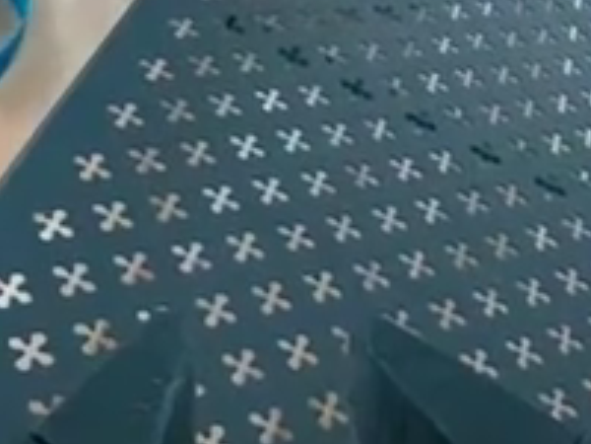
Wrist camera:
Compute the depth of the point at (98, 131) in camera coordinates. Use meters. Reply in plain English.
The point at (98, 131) is at a depth of 0.184 meters.
From where the camera is, is the point at (199, 297) the more distant one compared to the point at (483, 264)?
No.
Compute the depth of the point at (42, 232) in camera coordinates. Use meters. Reply in plain English.
The point at (42, 232) sits 0.164 meters from the camera.
So how far is the point at (483, 264) from the point at (453, 418) (meters)? Reply in plain English.
The actual distance between the point at (483, 264) and the point at (453, 418) is close to 0.120 meters.
Tell me the distance between the camera and the point at (521, 439). Use meters. Reply in plain English.
Relative to the camera, the point at (521, 439) sits at a depth of 0.077 meters.
Camera-to-point at (249, 28) range (meters)? Reply in plain English.
From the look of it, the point at (249, 28) is 0.220 meters from the camera.
